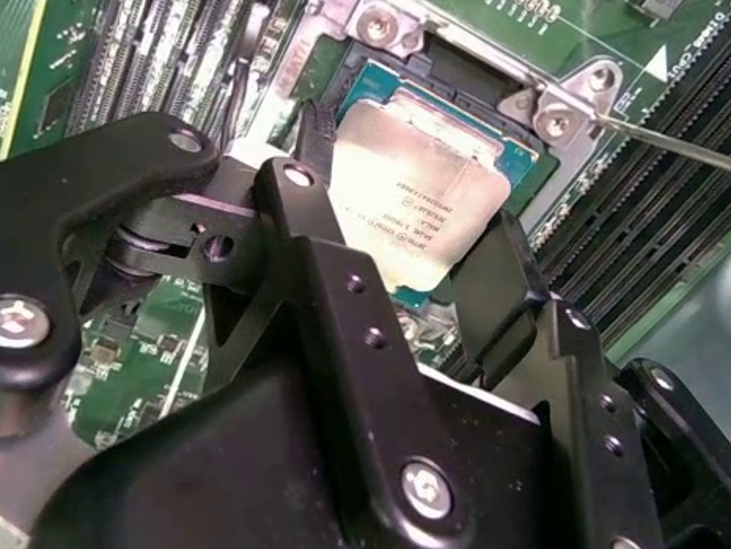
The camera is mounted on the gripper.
How much extra distance from the camera does the surface at (x=224, y=35) have compared with the surface at (x=246, y=364)?
3.6 centimeters

Taking depth into account, what's the distance between the cpu at pixel (x=414, y=197) and the surface at (x=246, y=364)?
6.9 centimeters

Of the cpu at pixel (x=414, y=197) and the surface at (x=74, y=450), which lies nearer to the camera?
the surface at (x=74, y=450)

Depth reading at the surface at (x=367, y=510)?
6.2 centimeters

Estimate the distance that separates the surface at (x=571, y=291) and the surface at (x=367, y=510).
12.9 centimeters

Which is the more faraway one, the surface at (x=571, y=291) or the surface at (x=450, y=21)?
the surface at (x=571, y=291)

